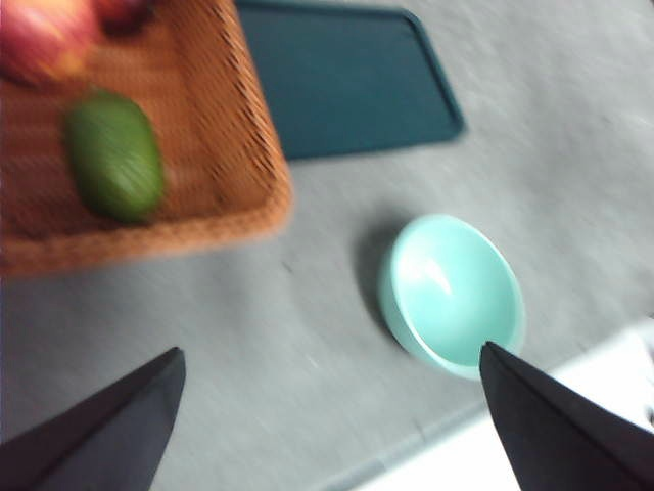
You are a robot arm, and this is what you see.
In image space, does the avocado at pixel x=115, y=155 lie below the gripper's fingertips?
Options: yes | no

no

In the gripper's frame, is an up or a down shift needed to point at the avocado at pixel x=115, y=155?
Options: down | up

up

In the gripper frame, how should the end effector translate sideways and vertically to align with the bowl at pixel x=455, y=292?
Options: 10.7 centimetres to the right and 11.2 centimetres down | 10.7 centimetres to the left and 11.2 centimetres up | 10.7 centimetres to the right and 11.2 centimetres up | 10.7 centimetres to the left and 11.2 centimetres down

10.7 centimetres to the right and 11.2 centimetres down

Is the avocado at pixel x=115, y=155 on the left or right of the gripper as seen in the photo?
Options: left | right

left

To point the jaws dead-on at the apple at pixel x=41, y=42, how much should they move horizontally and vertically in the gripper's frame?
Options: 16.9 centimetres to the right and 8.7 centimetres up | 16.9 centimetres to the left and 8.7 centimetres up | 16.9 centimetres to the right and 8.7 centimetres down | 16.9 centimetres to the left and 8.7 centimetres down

16.9 centimetres to the left and 8.7 centimetres up

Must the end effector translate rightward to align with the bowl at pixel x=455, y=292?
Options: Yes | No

Yes

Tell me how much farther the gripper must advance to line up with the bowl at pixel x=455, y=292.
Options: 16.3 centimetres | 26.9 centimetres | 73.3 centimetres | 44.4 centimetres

26.9 centimetres

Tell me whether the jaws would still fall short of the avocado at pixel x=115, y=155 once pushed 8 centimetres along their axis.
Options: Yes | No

Yes

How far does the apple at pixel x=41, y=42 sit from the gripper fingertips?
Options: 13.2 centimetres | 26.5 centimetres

26.5 centimetres

